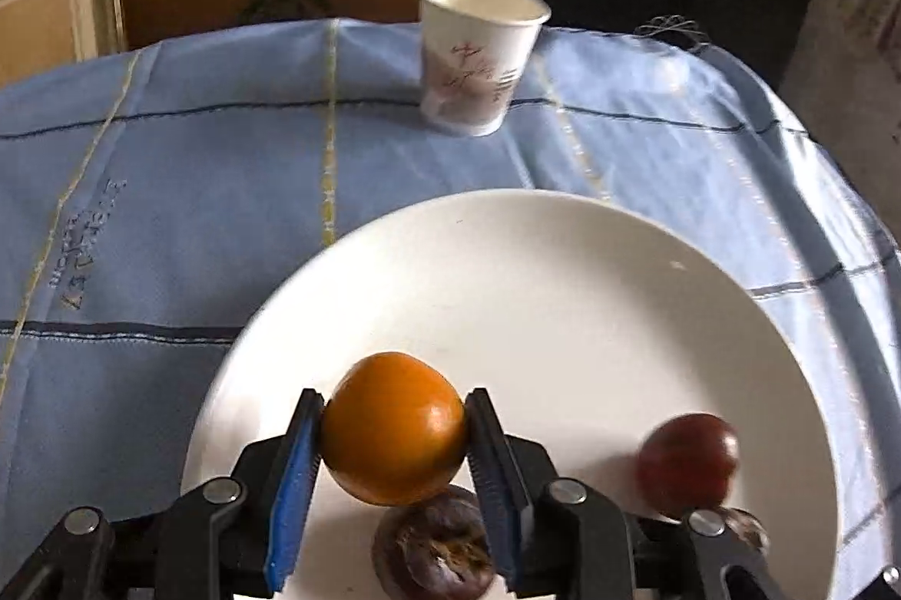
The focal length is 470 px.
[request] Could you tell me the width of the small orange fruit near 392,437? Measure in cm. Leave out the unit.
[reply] 3.4
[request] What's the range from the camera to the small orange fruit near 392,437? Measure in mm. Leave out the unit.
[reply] 100
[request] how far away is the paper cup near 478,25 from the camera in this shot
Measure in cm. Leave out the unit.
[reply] 21.0
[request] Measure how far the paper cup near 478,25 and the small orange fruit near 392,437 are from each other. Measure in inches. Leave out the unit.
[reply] 8.0
